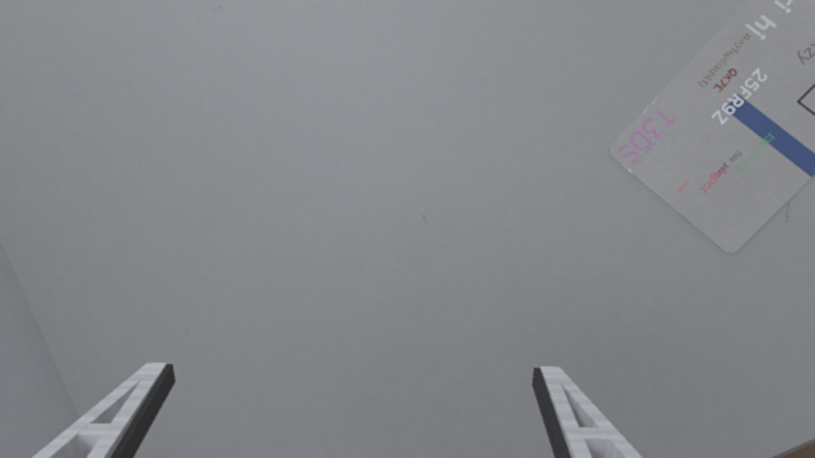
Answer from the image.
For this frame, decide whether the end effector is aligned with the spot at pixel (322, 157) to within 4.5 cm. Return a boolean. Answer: true
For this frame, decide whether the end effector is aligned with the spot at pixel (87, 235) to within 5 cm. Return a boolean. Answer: false
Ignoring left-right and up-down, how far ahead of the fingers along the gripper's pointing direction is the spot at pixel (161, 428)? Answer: Around 8.7 cm to go.
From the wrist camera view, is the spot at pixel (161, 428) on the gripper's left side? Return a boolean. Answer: true
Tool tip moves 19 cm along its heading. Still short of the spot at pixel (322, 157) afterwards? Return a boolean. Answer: false
